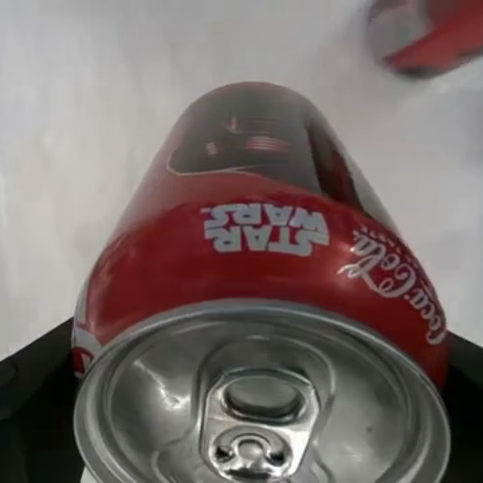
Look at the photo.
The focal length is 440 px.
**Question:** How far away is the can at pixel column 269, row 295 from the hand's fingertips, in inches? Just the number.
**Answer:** 2.1

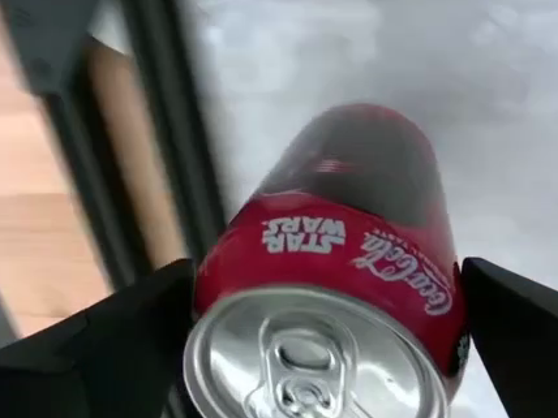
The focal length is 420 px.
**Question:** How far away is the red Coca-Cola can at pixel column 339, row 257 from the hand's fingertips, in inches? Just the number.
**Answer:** 1.3

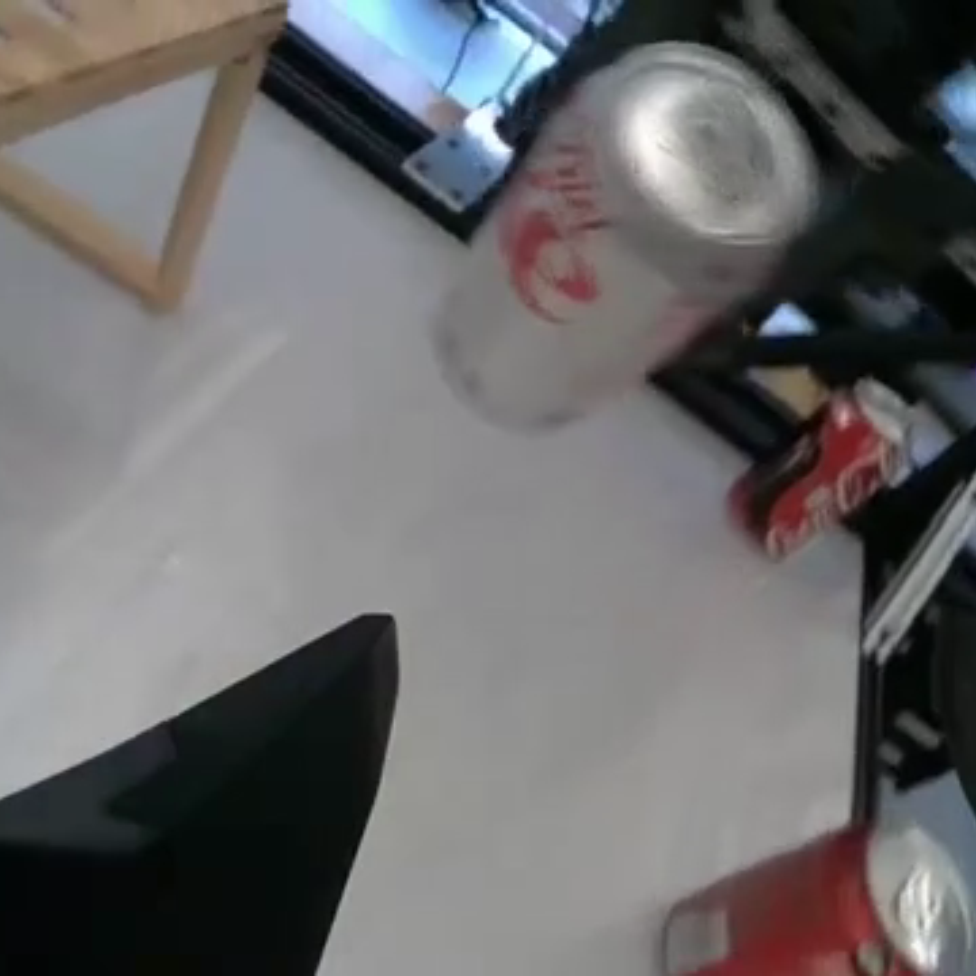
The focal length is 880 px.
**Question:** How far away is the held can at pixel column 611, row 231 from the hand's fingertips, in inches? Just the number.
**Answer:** 4.8

